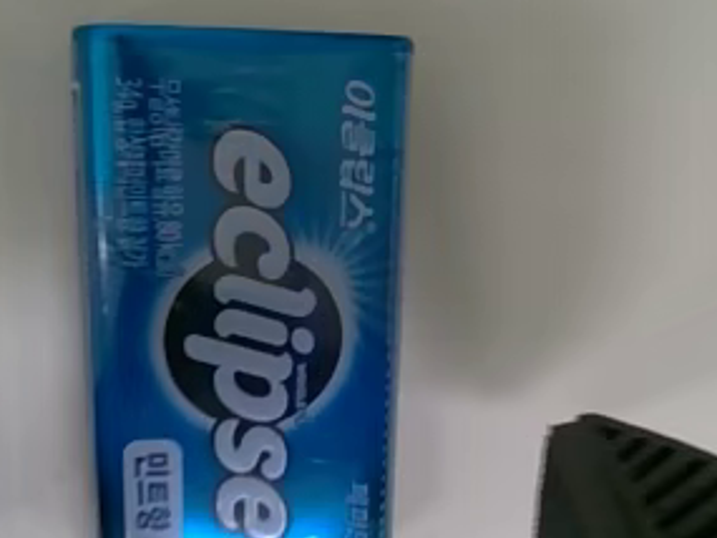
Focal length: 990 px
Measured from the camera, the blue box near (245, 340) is 4 inches away.
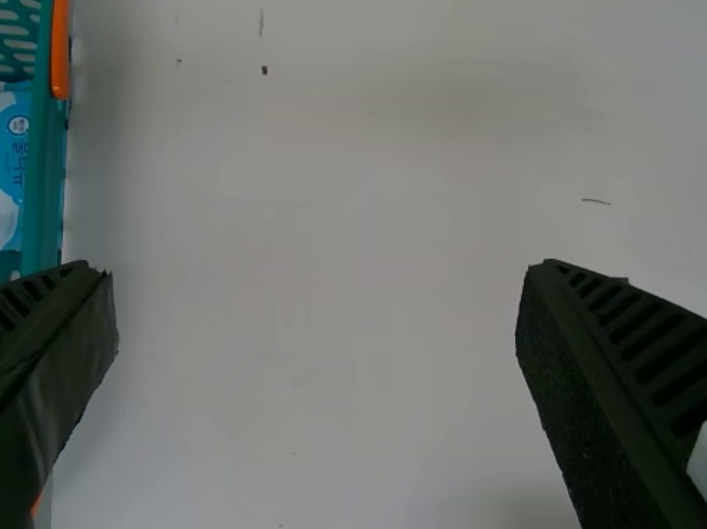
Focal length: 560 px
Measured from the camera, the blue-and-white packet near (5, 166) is 17 inches away.
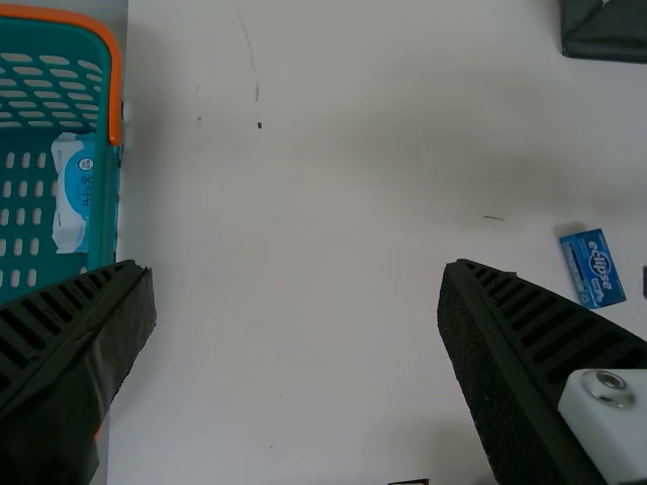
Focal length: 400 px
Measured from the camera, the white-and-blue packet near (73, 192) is 17 inches away.
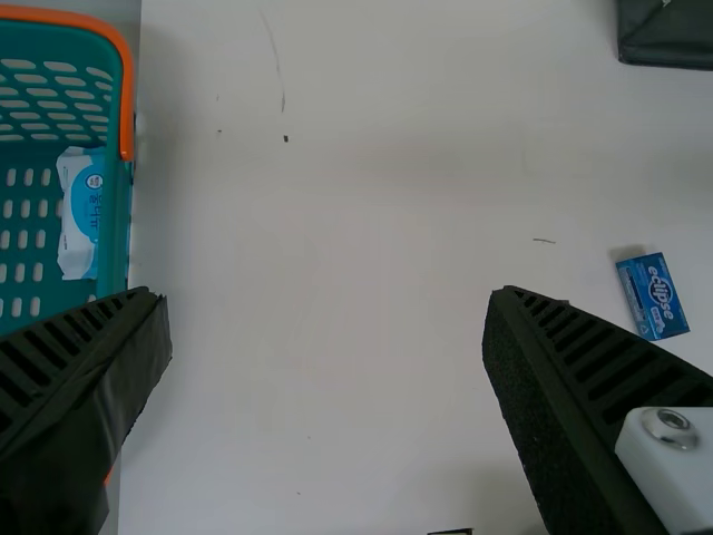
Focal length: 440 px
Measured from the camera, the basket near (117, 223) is 12 inches away.
